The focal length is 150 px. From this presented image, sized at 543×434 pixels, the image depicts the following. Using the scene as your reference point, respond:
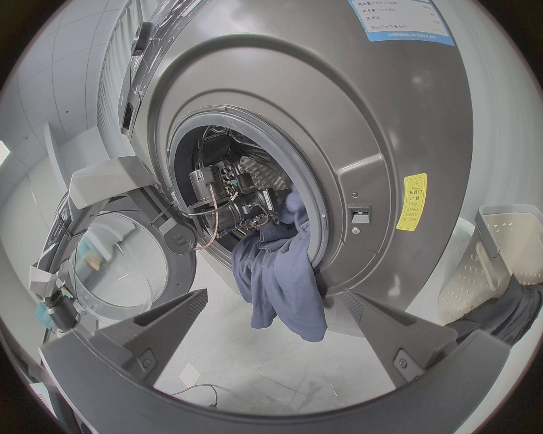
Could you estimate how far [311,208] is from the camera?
153 millimetres

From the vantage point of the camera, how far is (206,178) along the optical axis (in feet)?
0.742

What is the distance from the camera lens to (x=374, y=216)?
125mm

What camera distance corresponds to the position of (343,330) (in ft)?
1.102

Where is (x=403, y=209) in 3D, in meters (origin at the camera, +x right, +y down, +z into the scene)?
(0.113, -0.006, 0.100)

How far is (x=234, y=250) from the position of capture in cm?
36.0

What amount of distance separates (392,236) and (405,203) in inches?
1.57

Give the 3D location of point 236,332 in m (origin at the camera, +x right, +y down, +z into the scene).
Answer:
(-0.143, 0.464, 0.484)

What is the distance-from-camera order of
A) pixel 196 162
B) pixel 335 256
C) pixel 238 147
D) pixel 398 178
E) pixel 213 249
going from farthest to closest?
1. pixel 238 147
2. pixel 213 249
3. pixel 196 162
4. pixel 335 256
5. pixel 398 178

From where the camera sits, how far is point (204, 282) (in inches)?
30.58

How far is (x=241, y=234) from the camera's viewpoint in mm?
397

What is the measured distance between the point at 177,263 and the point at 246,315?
14.68 inches

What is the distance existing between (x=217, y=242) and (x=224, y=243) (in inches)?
0.72

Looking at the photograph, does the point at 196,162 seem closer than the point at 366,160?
No

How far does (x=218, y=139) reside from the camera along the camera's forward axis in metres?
0.450

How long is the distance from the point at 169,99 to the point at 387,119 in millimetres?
262

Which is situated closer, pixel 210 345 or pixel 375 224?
pixel 375 224

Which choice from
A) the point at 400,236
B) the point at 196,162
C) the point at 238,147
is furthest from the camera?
the point at 238,147

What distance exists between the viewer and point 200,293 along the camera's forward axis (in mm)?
87

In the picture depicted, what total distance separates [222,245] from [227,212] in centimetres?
14.5

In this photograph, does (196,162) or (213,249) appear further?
(213,249)

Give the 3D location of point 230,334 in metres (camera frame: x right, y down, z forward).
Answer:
(-0.167, 0.475, 0.482)

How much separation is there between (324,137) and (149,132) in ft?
1.042
